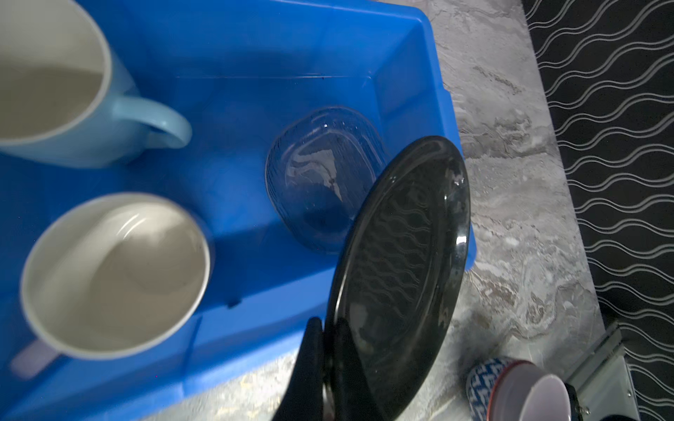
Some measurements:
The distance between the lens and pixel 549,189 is 45 cm.
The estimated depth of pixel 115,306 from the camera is 15 cm.
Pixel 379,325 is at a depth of 14 cm.
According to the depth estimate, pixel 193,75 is 24 cm from the camera.
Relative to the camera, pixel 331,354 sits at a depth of 8 cm.
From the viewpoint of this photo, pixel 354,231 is 9 cm away.
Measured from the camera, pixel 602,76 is 43 cm away.
